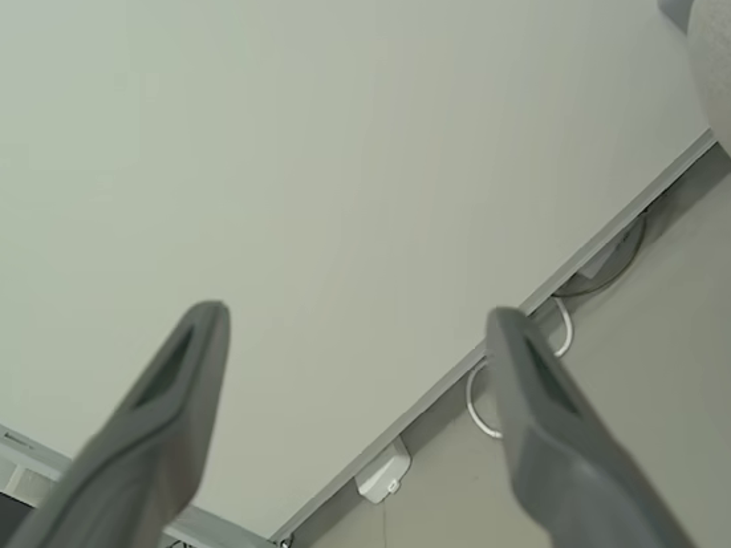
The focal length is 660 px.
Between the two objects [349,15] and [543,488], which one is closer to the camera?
[543,488]

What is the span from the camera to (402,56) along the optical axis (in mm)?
685

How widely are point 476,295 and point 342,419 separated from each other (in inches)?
10.67

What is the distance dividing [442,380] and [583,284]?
0.232 m

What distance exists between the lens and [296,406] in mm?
913

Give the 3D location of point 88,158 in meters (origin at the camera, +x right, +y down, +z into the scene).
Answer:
(-0.309, -0.128, 0.723)

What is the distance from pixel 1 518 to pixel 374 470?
1.510 meters

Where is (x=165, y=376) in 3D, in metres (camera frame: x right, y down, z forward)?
(-0.028, 0.014, 0.090)

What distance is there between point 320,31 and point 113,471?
2.144ft

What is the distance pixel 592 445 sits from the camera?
7.6 cm

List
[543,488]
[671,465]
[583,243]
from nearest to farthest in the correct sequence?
[543,488]
[671,465]
[583,243]

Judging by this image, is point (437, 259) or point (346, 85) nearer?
point (346, 85)

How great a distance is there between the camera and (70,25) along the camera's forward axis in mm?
654

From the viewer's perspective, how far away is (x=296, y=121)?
71.2 centimetres

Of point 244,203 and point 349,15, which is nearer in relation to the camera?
point 349,15

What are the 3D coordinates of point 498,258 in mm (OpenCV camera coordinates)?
(163, -19, 810)

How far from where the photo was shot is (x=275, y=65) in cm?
68.3

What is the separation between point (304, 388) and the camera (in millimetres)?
899

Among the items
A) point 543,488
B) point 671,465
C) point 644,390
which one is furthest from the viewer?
point 644,390

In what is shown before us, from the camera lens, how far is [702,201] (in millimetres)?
797

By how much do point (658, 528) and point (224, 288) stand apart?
772mm

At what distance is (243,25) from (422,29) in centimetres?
18.2

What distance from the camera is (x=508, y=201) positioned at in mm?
772
